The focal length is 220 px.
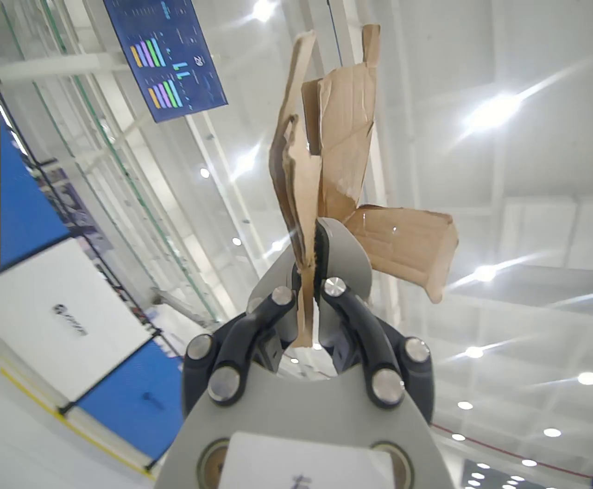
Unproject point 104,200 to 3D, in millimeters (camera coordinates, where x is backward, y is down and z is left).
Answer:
(-3871, -547, 3663)

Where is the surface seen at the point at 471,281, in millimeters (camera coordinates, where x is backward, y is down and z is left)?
(-3566, 812, -2680)

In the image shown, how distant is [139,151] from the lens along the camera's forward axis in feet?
12.764

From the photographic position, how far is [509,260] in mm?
3171

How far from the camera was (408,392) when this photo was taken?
0.198 ft

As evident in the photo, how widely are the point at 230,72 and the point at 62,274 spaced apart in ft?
12.007

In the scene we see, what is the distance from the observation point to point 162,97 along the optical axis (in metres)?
2.733

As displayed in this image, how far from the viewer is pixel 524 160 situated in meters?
2.641

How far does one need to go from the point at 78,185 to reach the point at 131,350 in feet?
9.619

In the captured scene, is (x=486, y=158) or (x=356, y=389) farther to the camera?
(x=486, y=158)

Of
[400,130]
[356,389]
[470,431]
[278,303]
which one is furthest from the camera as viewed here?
[470,431]

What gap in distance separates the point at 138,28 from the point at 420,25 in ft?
11.136

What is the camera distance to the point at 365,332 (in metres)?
0.071

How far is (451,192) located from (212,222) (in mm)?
4383

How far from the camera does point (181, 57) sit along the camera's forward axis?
2779 mm

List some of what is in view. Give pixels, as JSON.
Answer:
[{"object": "flattened carton", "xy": [345, 139]}]

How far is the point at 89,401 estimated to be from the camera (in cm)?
232.4

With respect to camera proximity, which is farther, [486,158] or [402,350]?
[486,158]
